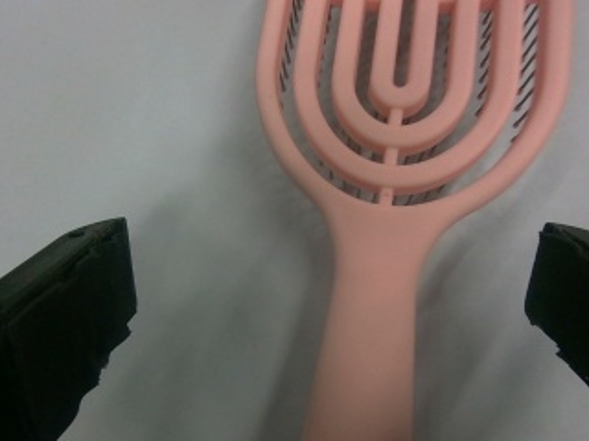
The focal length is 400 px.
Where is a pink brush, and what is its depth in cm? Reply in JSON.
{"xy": [413, 87], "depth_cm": 9.4}
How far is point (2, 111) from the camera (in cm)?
15.2
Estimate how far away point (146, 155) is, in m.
0.138
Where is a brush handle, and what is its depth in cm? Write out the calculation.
Pixel: (361, 407)
Edge pixels: (327, 330), (412, 341)
Apparent size = √((412 − 327)² + (341 − 330)²) = 86 px
True size ≈ 1.9 cm
Depth = focal length × true size / apparent size = 400 × 1.9 / 86 = 8.8 cm
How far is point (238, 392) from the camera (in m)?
0.115
